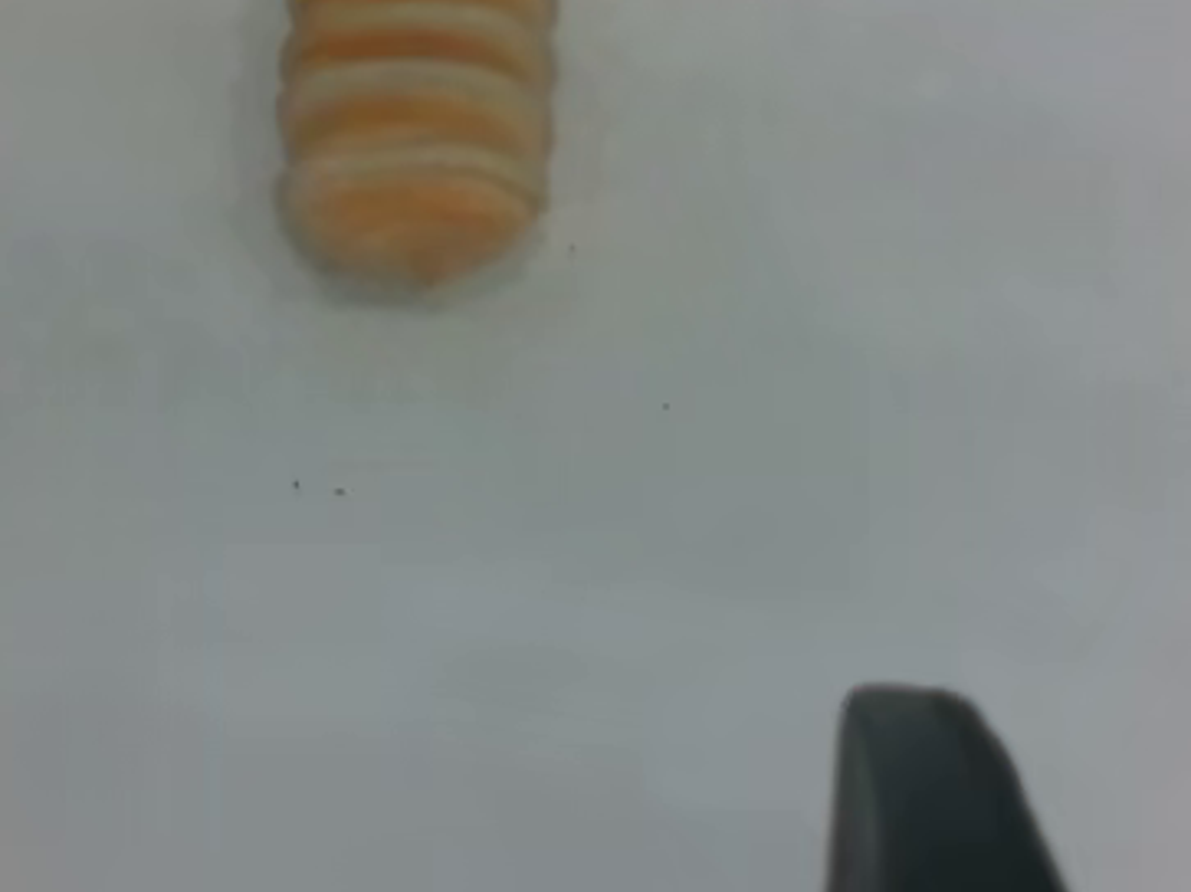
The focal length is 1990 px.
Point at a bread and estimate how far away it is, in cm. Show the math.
Position in the image: (415, 63)
Opposite edges: (294, 6), (553, 18)
Apparent span = √((553 - 294)² + (18 - 6)²) = 259 px
True span ≈ 6.0 cm
Distance = focal length · true span / apparent span = 1990 · 6.0 / 259 = 46.1 cm
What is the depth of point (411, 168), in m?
0.436
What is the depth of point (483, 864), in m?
0.409
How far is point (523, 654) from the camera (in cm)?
42.9
